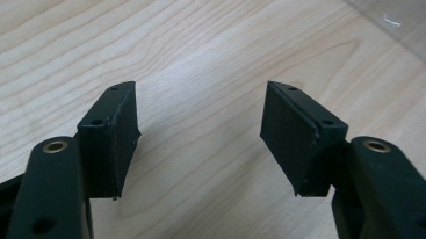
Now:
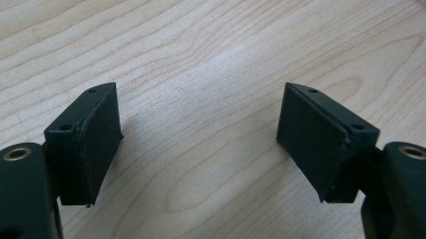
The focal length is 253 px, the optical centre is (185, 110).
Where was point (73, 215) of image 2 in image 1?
hidden
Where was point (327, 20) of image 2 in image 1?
[274, 27]
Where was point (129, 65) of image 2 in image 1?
[85, 77]
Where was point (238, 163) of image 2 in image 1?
[187, 166]
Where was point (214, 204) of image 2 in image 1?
[164, 206]
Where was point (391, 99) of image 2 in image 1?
[329, 100]
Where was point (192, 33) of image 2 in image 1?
[146, 43]
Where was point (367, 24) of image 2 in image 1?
[310, 31]
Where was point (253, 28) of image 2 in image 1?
[205, 37]
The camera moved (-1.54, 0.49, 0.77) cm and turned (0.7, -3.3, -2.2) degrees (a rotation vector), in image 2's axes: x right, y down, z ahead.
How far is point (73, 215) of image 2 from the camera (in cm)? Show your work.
Same point in image 1: hidden, so can't triangulate
Depth by eye ≈ 9.3 cm
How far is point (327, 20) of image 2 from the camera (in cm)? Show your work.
Same point in image 1: (274, 27)
Lens distortion: small
Corrected for the turn = (274, 27) rotated by (-0.7, 3.3, 2.2) degrees = (293, 32)
Shift in x = 293 − 327 = -34 px
Pixels from centre = 293 − 185 = 108 px
Depth = (focal length × move right − pixels from centre × move ahead) / shift = (253 × (-1.54) − 108 × 0.77) / (-34) = (-389.62 − 83.16) / (-34) = -472.78 / (-34) = 13.9 cm
